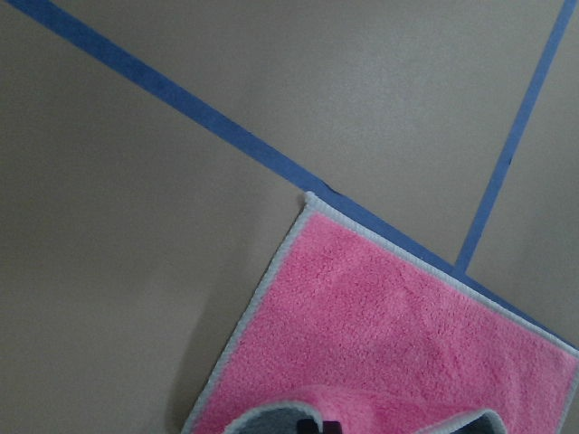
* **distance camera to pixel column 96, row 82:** 0.184m
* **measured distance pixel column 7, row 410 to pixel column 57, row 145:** 0.114m
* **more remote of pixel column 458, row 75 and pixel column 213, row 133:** pixel column 458, row 75
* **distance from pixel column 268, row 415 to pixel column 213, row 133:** 0.130m
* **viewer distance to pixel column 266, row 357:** 0.213m
